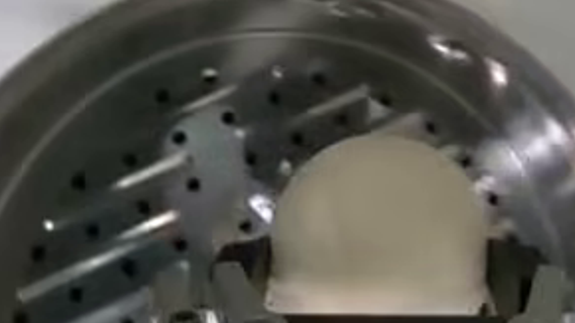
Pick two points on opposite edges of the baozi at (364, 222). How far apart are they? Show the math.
Actual span ≈ 7.5 cm
Edge pixels: (274, 222), (488, 222)
Span in pixels = 488 - 274 = 214 px
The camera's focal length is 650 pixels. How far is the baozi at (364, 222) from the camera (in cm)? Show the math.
Distance = focal length · actual span / span in pixels = 650 · 7.5 / 214 = 22.8 cm
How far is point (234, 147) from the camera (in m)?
0.313
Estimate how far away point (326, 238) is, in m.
0.217
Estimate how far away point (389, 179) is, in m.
0.223
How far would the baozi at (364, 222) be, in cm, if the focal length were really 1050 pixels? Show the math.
Distance = focal length · actual span / span in pixels = 1050 · 7.5 / 214 = 36.8 cm
